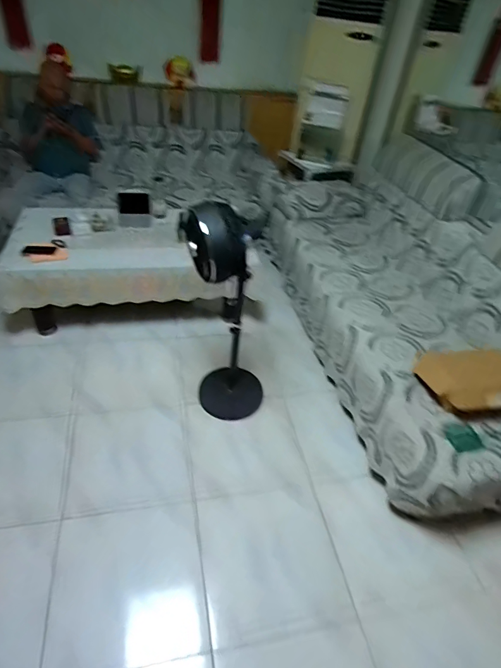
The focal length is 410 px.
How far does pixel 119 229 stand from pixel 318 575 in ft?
6.807

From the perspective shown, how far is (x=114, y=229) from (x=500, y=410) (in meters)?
2.181

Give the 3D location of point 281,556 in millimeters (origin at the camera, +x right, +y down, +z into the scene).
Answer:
(126, 912, 1679)

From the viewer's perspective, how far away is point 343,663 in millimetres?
1476

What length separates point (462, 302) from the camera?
2.192 meters

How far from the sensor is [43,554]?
5.201 ft

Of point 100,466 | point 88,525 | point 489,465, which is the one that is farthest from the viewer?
point 100,466

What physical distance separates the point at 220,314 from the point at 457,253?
4.769ft

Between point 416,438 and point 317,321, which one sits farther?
point 317,321

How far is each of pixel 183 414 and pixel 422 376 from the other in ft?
3.805

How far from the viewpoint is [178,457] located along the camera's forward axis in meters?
1.925

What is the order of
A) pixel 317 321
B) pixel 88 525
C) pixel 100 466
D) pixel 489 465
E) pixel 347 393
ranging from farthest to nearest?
pixel 317 321 → pixel 347 393 → pixel 100 466 → pixel 88 525 → pixel 489 465

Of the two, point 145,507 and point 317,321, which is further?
point 317,321

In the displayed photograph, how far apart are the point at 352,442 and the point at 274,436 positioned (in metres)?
0.370

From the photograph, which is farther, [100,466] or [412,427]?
[100,466]

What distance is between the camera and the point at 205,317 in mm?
2593

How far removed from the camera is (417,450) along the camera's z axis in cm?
153.9

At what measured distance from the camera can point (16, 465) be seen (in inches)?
68.70

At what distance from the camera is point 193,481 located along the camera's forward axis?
1.846m

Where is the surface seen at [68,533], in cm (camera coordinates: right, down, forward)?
(-72.9, 80.0, 164.1)

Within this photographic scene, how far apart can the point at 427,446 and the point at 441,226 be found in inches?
59.20

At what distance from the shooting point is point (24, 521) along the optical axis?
1640 millimetres

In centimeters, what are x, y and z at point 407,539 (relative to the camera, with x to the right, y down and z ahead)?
(68.2, 89.4, 178.2)
